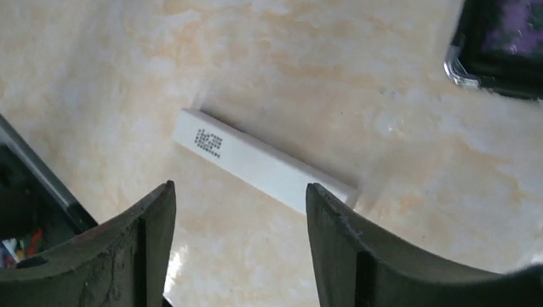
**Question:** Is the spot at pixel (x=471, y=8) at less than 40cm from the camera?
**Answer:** Yes.

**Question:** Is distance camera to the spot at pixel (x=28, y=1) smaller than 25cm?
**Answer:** No.

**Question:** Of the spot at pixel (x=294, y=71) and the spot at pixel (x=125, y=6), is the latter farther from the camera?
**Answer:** Yes.

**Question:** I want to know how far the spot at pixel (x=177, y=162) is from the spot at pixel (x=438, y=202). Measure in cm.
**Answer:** 21.5

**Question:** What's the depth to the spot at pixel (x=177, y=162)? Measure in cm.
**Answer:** 33.4

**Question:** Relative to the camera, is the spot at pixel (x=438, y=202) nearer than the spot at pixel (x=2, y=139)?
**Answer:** Yes.

